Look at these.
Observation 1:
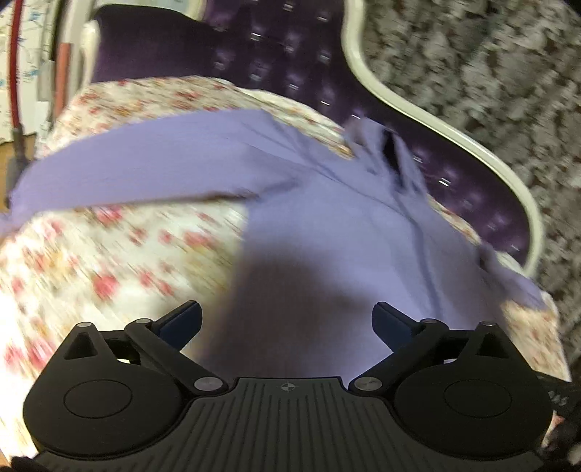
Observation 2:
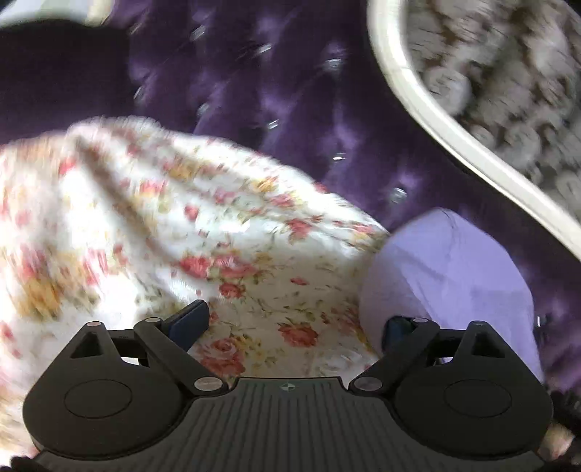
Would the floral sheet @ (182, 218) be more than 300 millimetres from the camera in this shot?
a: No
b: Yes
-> a
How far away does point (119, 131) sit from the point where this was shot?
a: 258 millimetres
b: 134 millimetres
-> a
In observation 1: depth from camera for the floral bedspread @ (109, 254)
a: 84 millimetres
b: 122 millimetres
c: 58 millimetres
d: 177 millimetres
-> d
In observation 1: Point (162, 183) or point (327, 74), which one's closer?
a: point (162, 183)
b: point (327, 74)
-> a
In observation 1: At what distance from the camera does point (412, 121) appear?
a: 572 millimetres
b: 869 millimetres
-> a
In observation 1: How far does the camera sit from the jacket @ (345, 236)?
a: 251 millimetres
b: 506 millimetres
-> a
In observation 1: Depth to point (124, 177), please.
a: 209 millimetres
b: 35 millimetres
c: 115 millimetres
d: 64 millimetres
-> a
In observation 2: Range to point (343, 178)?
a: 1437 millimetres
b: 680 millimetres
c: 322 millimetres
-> c
